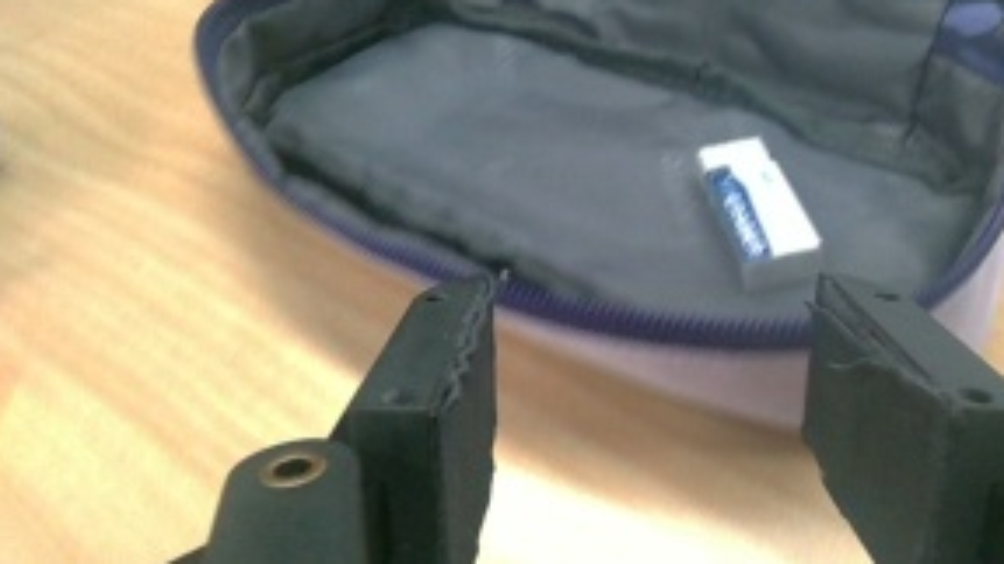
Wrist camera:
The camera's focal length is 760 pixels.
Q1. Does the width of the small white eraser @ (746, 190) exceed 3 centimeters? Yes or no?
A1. No

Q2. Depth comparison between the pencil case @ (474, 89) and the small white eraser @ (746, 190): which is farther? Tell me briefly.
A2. Looks like the pencil case.

